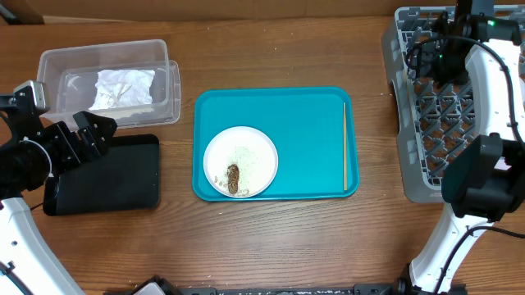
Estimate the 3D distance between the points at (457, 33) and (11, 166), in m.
0.668
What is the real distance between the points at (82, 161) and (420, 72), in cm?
64.2
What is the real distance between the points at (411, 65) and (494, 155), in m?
0.351
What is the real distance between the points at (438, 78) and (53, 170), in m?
0.711
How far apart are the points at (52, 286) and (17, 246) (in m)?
0.051
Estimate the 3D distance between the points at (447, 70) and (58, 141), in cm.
68.4
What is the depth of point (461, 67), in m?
0.692
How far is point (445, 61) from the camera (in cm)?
71.7
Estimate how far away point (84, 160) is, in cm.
51.4
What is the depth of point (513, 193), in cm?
51.1
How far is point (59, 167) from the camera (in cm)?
51.3
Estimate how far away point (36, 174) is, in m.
0.474
